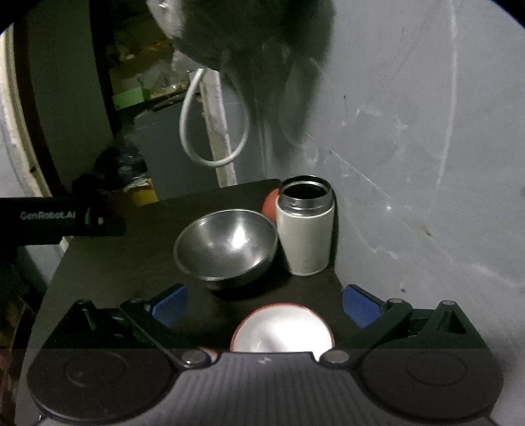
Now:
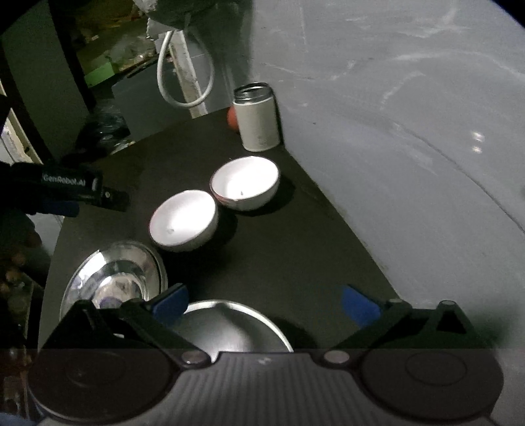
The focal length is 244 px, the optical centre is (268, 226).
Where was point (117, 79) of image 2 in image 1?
[145, 108]
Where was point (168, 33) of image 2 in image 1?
[200, 70]
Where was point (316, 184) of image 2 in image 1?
hidden
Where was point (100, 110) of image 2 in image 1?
[123, 137]
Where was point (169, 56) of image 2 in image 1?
[199, 95]
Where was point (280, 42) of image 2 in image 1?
[374, 135]
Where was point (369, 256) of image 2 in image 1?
out of view
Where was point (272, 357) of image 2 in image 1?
on the gripper
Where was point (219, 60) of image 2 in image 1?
[256, 114]
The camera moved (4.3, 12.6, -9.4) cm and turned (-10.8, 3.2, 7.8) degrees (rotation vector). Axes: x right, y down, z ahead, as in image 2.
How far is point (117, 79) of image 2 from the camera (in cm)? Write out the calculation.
Same point in image 1: (145, 108)
Lens distortion: too large to triangulate
Estimated depth ≈ 140.2 cm
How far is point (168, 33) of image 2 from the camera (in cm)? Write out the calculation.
Same point in image 1: (200, 70)
Lens distortion: too large to triangulate
Estimated depth ≈ 46.6 cm
